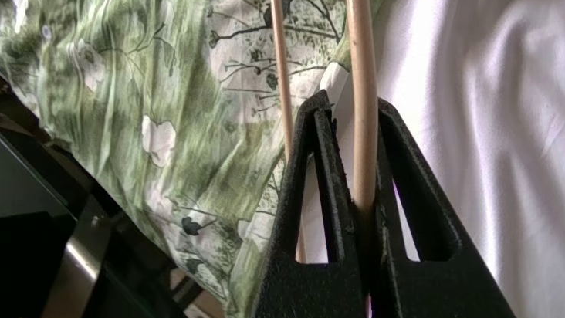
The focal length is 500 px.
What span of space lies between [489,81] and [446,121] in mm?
27

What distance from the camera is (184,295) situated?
0.48 metres

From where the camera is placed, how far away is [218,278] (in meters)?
0.37

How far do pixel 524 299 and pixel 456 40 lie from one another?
0.12 meters

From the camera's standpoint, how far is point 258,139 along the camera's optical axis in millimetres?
294

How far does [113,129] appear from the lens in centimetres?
40.6

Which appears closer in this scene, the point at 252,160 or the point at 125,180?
the point at 252,160

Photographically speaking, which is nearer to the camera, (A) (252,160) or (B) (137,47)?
(A) (252,160)

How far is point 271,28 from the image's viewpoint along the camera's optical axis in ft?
0.89

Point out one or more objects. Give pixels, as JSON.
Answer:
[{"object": "hanger rod", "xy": [360, 3]}]

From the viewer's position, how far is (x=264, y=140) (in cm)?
29.2

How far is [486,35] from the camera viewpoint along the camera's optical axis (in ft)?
0.64

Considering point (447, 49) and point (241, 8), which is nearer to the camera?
point (447, 49)

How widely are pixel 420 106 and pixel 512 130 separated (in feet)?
0.14

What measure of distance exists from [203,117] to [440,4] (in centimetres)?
17.1

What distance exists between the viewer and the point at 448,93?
0.21 metres

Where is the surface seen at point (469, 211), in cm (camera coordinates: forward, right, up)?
(22.0, 8.4, -2.3)

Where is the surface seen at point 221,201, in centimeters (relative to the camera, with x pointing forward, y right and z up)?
(33.2, -3.9, -2.8)
